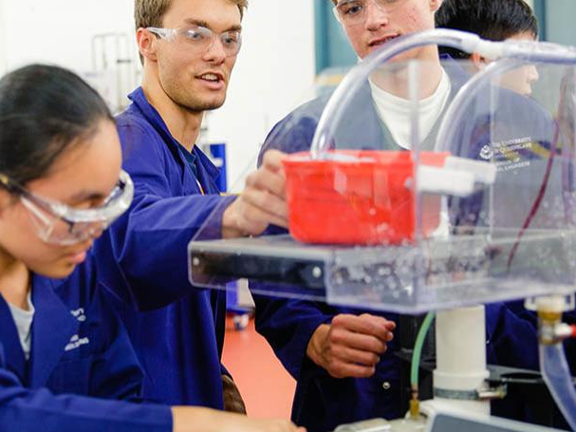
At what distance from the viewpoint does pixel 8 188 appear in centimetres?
122

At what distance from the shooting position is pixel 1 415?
3.60 ft

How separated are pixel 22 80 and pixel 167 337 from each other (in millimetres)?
640

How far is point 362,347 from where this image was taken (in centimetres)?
165

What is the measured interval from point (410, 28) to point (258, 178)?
2.97ft

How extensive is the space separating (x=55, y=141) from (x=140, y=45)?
0.87 meters

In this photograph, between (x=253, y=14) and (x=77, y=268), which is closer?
(x=77, y=268)

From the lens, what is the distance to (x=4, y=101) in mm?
1253

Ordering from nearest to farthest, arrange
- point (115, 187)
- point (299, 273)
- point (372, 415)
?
point (299, 273), point (115, 187), point (372, 415)

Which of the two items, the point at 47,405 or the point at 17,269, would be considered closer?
the point at 47,405

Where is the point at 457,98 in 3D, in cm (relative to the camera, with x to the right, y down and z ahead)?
(21, -15, 133)

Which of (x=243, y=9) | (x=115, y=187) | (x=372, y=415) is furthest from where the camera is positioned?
(x=243, y=9)

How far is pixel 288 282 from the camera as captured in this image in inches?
42.4

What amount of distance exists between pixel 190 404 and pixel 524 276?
2.72ft

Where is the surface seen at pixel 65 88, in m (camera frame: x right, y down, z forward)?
(-0.27, -0.16, 1.27)

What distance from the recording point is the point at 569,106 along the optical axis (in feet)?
4.20

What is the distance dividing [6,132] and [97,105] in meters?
0.12

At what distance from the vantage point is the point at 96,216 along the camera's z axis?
123cm

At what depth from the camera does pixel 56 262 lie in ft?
4.17

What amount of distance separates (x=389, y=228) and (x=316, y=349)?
28.1 inches

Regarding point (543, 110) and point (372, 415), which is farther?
point (372, 415)

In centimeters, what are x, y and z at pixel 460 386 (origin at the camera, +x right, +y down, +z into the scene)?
(19, 19, 117)

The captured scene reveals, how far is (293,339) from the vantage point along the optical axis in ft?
6.00
